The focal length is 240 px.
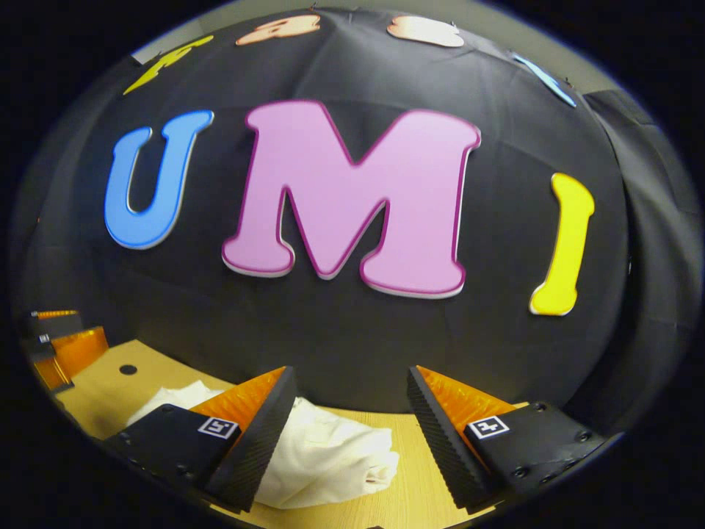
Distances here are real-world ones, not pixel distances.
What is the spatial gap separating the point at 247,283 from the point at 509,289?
39.8 cm

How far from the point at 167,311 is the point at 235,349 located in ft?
0.577

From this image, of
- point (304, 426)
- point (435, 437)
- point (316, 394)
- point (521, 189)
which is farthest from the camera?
point (316, 394)

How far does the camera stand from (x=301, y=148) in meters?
0.274

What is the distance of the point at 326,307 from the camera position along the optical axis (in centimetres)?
32.3

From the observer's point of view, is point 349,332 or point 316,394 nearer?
point 349,332

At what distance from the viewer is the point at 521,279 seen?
0.986 ft

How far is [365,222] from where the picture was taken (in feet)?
0.951

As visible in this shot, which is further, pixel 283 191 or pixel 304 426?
pixel 304 426

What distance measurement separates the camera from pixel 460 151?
0.269m

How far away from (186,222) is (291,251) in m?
0.191

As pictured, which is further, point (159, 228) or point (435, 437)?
point (159, 228)

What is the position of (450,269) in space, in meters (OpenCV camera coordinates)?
(0.132, 0.007, 0.298)

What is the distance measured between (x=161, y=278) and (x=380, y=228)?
402 mm

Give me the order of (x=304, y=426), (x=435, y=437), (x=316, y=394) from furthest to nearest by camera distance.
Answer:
1. (x=316, y=394)
2. (x=304, y=426)
3. (x=435, y=437)

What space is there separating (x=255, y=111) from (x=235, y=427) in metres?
0.409

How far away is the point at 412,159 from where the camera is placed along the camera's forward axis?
273 millimetres

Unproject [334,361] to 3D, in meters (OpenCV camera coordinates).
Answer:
(-0.029, 0.177, 0.351)

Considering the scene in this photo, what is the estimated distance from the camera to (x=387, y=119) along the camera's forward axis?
26.6 centimetres

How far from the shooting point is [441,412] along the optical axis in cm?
8.0

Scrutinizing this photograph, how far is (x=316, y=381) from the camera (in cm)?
37.0

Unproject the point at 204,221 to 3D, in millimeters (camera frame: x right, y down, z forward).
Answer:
(-223, -75, 300)

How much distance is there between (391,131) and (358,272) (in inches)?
8.83
